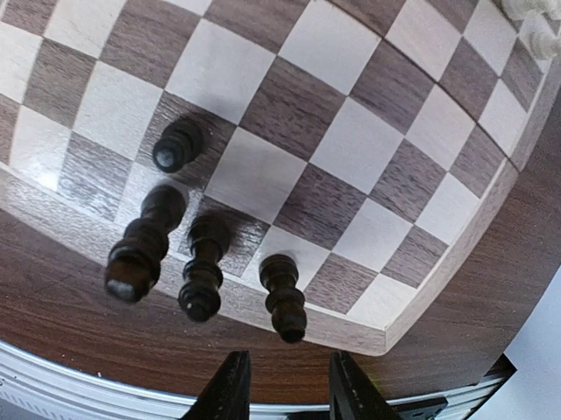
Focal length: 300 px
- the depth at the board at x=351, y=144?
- 11.4 centimetres
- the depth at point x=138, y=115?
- 9.8 centimetres
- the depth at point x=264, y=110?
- 10.4 centimetres
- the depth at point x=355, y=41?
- 9.8 centimetres
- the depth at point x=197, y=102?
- 10.0 centimetres
